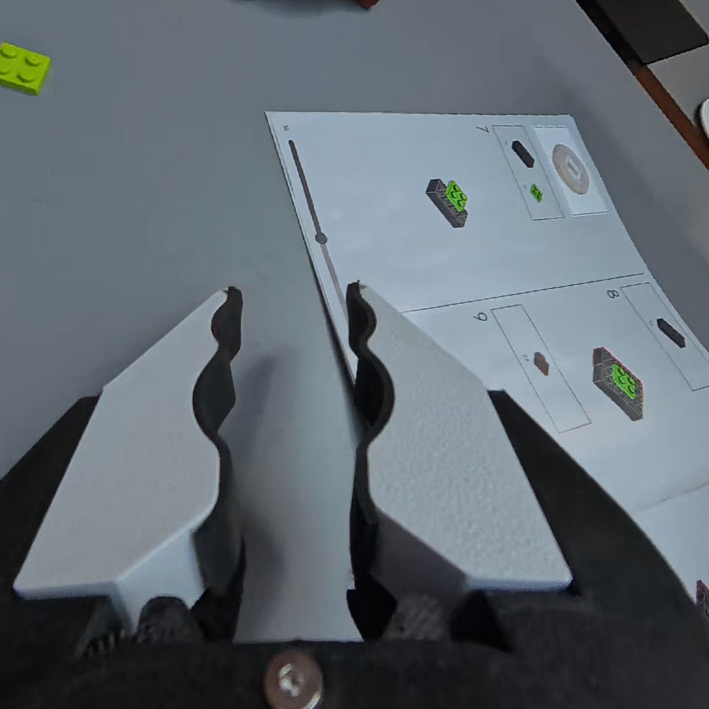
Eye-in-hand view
- If you measured straight from the spot at x=476, y=36 to the spot at x=22, y=560 with a ruler, what would you get? Use a full sentence.
- The 3D distance between the spot at x=476, y=36 and the spot at x=22, y=560 comes to 313 mm.
- how far away is the spot at x=641, y=81 from the camera in this shot
Use a full sentence.
- The depth of the spot at x=641, y=81 is 342 mm.
- Which lies at a shorter distance from the camera: the spot at x=605, y=40 or the spot at x=274, y=328? Use a full sentence.
- Between the spot at x=605, y=40 and the spot at x=274, y=328, the one that comes first in depth is the spot at x=274, y=328.
